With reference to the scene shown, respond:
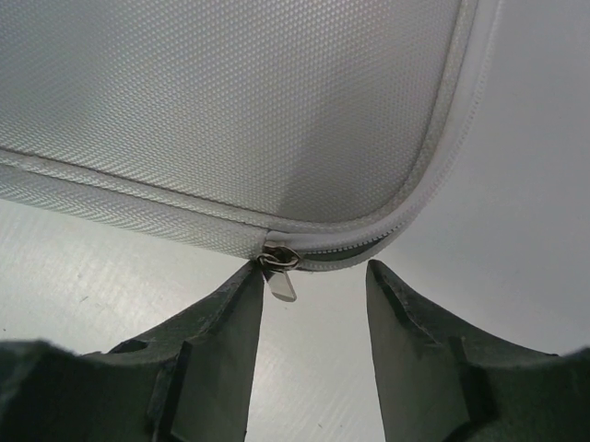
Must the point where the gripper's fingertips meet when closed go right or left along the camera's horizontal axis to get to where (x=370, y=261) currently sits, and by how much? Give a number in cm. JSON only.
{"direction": "right", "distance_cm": 1.9}

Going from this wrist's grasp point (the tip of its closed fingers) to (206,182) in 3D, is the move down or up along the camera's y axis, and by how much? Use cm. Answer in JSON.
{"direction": "up", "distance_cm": 3.0}

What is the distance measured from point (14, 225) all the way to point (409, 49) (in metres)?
0.224

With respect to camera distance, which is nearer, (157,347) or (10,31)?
(157,347)

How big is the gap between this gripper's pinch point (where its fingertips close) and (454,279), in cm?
10.8

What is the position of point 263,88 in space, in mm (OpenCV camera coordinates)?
(-10, -41, 122)

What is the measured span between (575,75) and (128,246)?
261mm

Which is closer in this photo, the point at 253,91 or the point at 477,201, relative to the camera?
the point at 253,91

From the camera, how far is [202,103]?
4.86 inches

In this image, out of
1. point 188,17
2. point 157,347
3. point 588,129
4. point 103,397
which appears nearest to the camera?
point 103,397

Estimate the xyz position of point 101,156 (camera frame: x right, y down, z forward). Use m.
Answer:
(-0.061, -0.021, 0.129)

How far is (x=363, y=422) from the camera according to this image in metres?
0.228

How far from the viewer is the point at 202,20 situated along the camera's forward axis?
11.8cm

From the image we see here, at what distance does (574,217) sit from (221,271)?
19.9 centimetres

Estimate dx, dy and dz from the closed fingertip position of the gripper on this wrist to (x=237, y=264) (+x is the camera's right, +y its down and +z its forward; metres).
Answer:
(-0.039, 0.007, 0.073)

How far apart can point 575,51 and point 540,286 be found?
130 millimetres

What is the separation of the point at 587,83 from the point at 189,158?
8.39 inches

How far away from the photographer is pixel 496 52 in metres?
0.204

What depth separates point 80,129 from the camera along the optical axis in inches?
5.05

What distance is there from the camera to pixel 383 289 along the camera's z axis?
109 mm

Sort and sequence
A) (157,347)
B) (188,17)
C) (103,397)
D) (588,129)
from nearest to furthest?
1. (103,397)
2. (157,347)
3. (188,17)
4. (588,129)

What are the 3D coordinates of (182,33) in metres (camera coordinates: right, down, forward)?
(-0.033, -0.056, 0.119)

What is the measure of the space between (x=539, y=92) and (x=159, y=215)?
202 millimetres

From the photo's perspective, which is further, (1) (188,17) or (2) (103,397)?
(1) (188,17)

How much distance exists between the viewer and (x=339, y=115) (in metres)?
0.124

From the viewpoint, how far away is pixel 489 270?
21.6 cm

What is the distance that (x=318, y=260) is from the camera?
0.442ft
